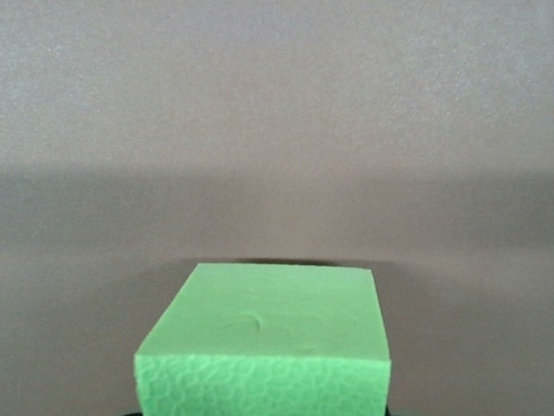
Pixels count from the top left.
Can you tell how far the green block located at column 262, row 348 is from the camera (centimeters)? The green block located at column 262, row 348 sits about 9.9 cm away.
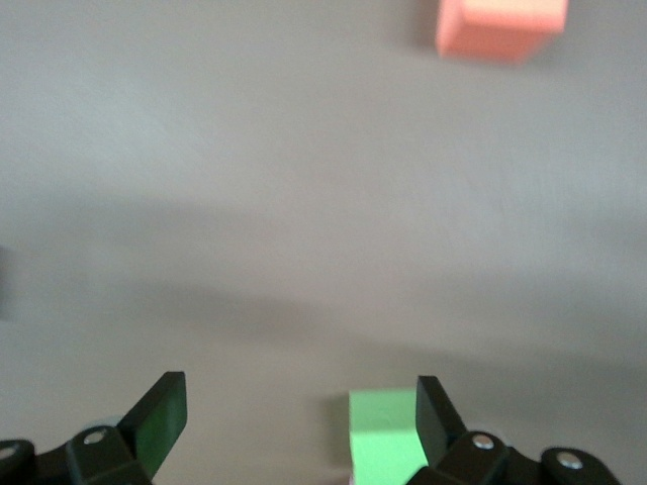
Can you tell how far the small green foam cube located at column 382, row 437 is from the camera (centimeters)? The small green foam cube located at column 382, row 437 sits about 29.9 cm away.
